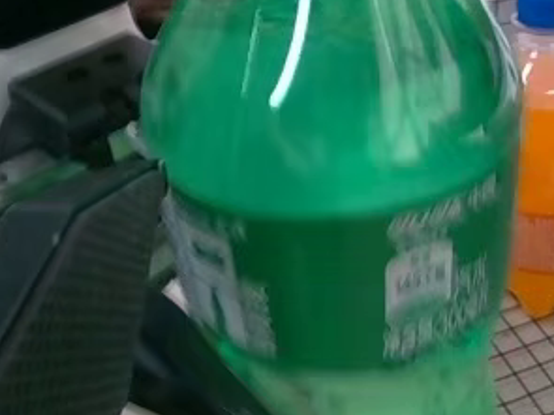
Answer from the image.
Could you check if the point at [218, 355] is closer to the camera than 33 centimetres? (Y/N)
Y
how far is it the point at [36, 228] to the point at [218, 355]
7.5 centimetres
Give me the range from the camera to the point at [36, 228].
7.7 centimetres
